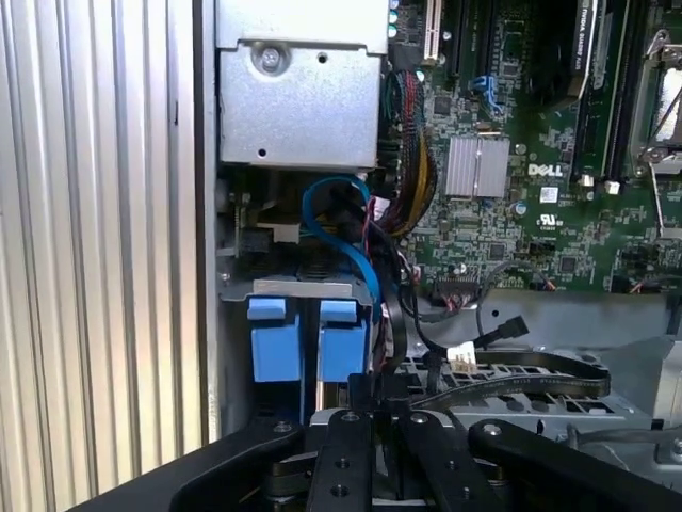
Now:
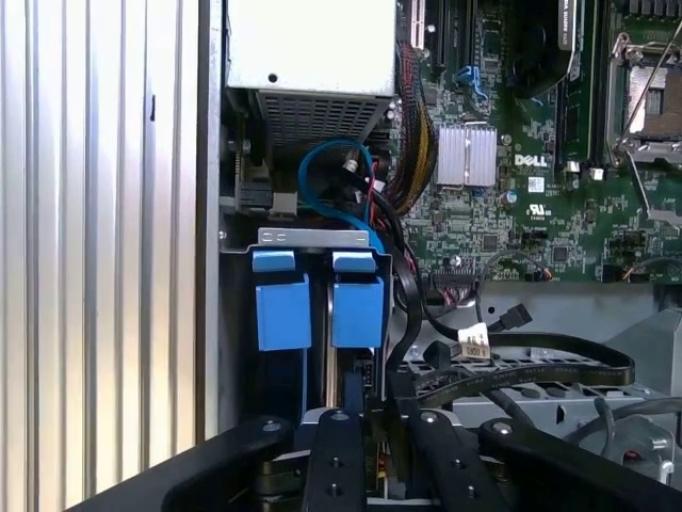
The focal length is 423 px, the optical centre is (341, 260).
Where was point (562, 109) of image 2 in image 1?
[583, 117]
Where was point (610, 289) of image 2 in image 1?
[618, 298]
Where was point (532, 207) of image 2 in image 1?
[543, 217]
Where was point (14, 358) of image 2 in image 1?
[67, 339]
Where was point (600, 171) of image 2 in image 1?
[616, 185]
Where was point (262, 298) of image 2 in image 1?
[257, 339]
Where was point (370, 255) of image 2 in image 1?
[353, 304]
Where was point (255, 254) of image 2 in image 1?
[251, 302]
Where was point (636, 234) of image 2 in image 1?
[650, 247]
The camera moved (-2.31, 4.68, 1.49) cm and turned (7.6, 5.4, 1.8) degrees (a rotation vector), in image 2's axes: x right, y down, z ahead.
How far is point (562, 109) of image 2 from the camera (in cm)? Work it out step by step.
In image 1: (583, 117)
Lens distortion: small
Corrected for the turn = (583, 117) rotated by (-7.6, -5.4, -1.8) degrees = (522, 176)
Shift in y = 176 − 109 = 67 px
Pixels from centre = 176 − 260 = -84 px
Depth = (focal length × move down − pixels from centre × move ahead) / shift = (423 × 4.68 − (-84) × 1.49) / 67 = (1979.64 − (-125.16)) / 67 = 2104.8 / 67 = 31.4 cm
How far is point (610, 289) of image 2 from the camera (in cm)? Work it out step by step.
In image 1: (618, 298)
Lens distortion: small
Corrected for the turn = (618, 298) rotated by (-7.6, -5.4, -1.8) degrees = (571, 344)
Shift in y = 344 − 289 = 55 px
Pixels from centre = 344 − 260 = 84 px
Depth = (focal length × move down − pixels from centre × move ahead) / shift = (423 × 4.68 − 84 × 1.49) / 55 = (1979.64 − 125.16) / 55 = 1854.48 / 55 = 33.7 cm
